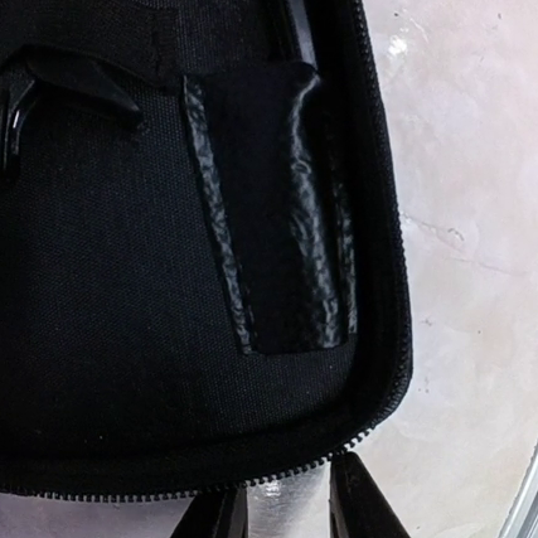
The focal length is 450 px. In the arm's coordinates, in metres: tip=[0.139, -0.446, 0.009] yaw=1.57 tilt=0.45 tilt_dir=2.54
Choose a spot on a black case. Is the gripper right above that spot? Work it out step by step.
Black case: at (143, 280)
Going straight down, the gripper lands at: (287, 470)
Gap right in the picture ≈ -0.028 m
Gap up in the picture ≈ 0.046 m
Picture right, in the arm's axes = (cos(yaw), sin(yaw)) = (cos(1.57), sin(1.57)) = (0.001, 1.000)
Picture up, in the arm's axes = (-sin(yaw), cos(yaw)) = (-1.000, 0.001)
Move = gap right * picture right + gap up * picture up = -0.028 * (0.001, 1.000) + 0.046 * (-1.000, 0.001) = (-0.046, -0.028) m
Goal = tip + move = (0.139, -0.446) + (-0.046, -0.028) = (0.093, -0.474) m
Length of the move = sqrt((-0.046)^2 + (-0.028)^2) = 0.054 m
Lined up (within 0.02 m)? 0.054 >= 0.02, so no
